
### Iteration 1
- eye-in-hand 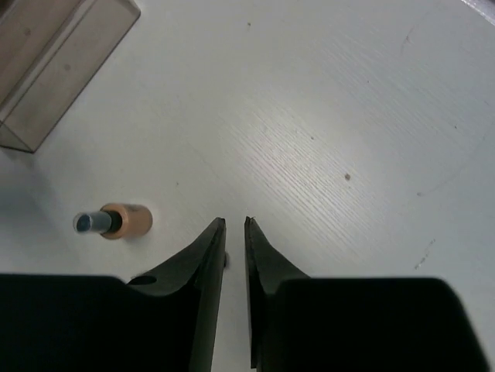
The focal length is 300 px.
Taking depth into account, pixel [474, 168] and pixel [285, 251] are 208mm apart.

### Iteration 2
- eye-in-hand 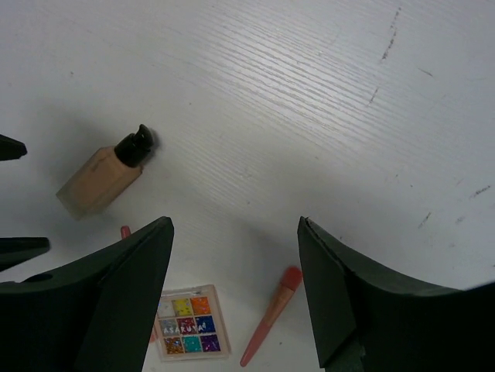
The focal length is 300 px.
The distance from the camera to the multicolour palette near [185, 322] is 289mm.
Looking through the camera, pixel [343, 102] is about 231mm away.
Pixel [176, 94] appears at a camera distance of 257mm.
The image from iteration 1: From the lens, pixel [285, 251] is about 323mm away.

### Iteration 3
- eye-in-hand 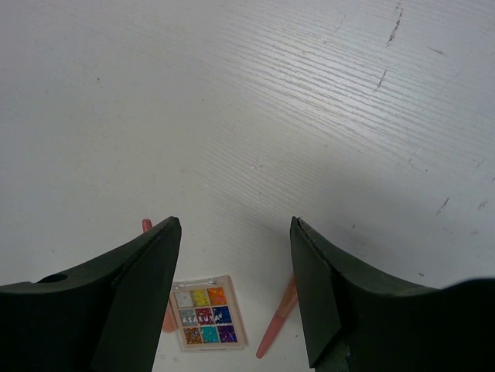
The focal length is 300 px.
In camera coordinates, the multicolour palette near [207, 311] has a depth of 294mm.
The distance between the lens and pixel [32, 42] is 320mm.
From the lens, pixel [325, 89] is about 235mm away.
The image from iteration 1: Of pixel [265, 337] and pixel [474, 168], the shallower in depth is pixel [265, 337].
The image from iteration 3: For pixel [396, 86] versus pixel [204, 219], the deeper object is pixel [204, 219].
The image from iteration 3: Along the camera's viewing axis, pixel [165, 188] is 294mm out.
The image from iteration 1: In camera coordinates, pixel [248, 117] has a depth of 340mm.
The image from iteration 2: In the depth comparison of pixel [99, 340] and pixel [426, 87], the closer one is pixel [99, 340].
